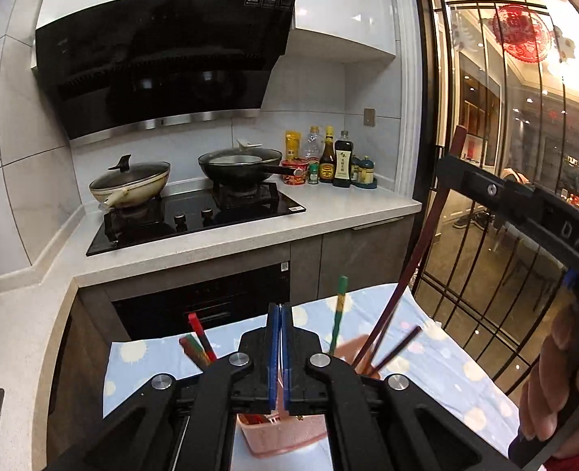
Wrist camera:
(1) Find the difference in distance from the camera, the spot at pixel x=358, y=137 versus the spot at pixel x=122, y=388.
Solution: ~96.1cm
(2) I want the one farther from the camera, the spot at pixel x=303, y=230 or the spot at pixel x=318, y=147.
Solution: the spot at pixel x=318, y=147
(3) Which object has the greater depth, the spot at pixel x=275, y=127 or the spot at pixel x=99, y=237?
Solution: the spot at pixel x=275, y=127
